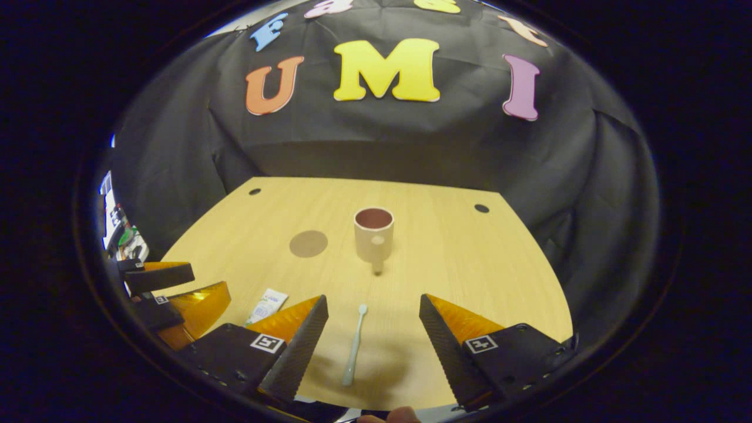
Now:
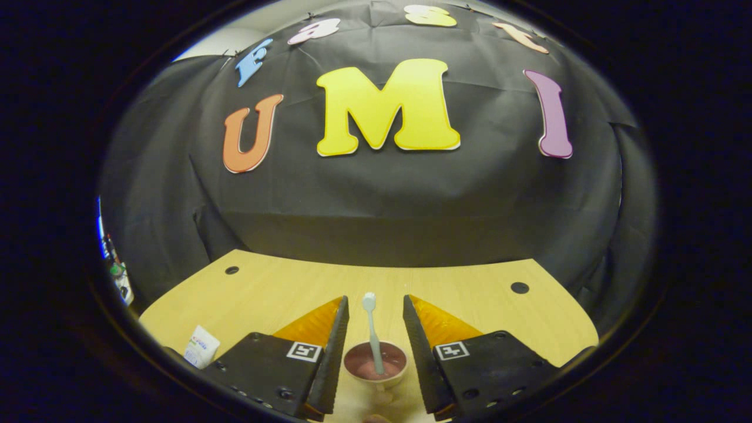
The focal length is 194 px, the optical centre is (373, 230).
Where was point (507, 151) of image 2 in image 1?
[476, 107]
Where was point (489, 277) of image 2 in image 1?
[458, 196]
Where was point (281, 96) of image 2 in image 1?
[301, 58]
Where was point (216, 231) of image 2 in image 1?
[235, 166]
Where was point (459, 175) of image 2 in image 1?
[436, 119]
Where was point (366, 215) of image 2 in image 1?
[368, 142]
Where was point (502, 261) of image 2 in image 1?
[469, 186]
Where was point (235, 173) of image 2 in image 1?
[258, 114]
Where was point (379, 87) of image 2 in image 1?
[384, 56]
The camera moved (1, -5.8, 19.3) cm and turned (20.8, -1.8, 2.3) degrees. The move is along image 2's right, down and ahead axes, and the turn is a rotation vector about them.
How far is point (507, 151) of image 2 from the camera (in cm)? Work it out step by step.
In image 1: (476, 107)
Lens distortion: too large to triangulate
Estimated depth ≈ 31.5 cm
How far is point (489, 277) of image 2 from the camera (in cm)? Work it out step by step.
In image 1: (458, 196)
Lens distortion: too large to triangulate
Estimated depth ≈ 37.6 cm
